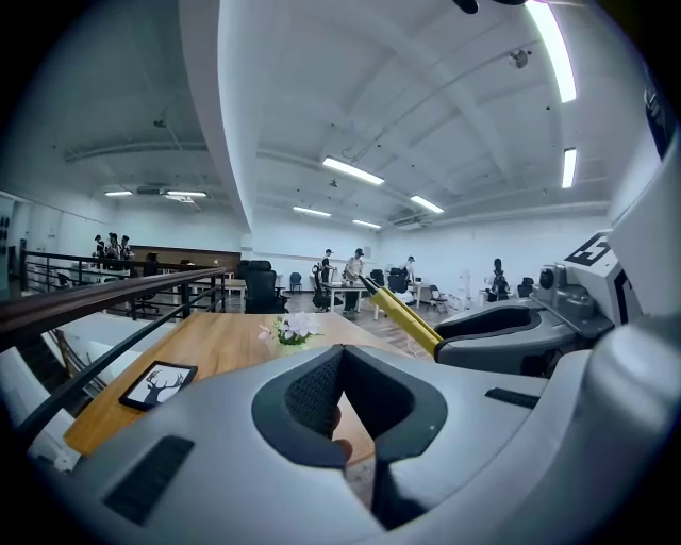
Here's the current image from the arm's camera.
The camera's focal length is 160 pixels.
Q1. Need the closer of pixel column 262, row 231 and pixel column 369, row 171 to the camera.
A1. Pixel column 369, row 171.

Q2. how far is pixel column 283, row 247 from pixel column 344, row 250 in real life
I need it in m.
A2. 2.38 m.

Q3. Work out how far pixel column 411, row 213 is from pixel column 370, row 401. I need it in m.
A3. 6.60 m.

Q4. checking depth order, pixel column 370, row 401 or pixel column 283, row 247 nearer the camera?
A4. Pixel column 370, row 401.

